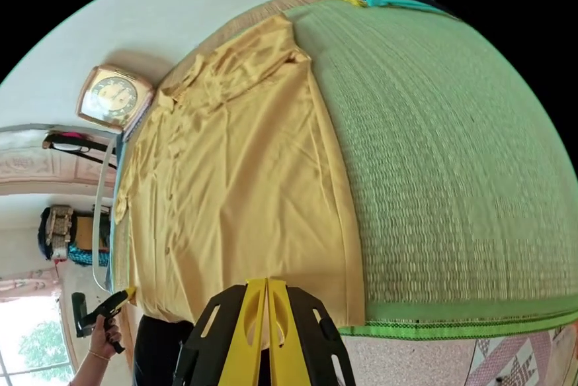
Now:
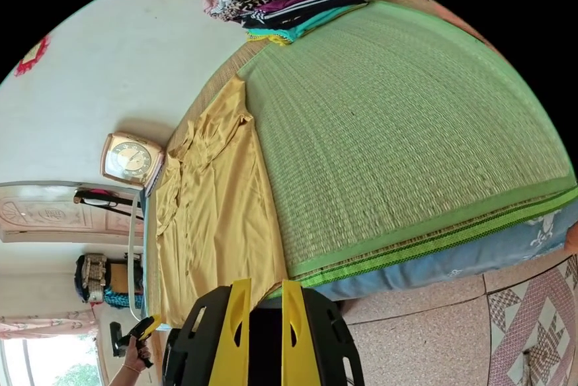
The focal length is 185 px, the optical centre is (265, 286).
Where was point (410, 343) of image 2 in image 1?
[398, 349]
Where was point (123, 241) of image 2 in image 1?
[92, 191]
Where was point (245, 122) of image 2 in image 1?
[295, 61]
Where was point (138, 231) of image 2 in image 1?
[109, 181]
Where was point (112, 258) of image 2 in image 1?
[78, 210]
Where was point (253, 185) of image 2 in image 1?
[306, 146]
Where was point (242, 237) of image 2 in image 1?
[276, 225]
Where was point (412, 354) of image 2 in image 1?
[398, 360]
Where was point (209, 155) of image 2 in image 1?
[224, 93]
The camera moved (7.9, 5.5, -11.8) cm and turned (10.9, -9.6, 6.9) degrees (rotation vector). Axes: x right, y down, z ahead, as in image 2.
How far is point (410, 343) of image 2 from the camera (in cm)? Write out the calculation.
Match in image 1: (398, 349)
Lens distortion: too large to triangulate
Depth ≈ 54.9 cm
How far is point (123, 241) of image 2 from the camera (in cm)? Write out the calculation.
Match in image 1: (92, 191)
Lens distortion: too large to triangulate
Depth ≈ 171.8 cm
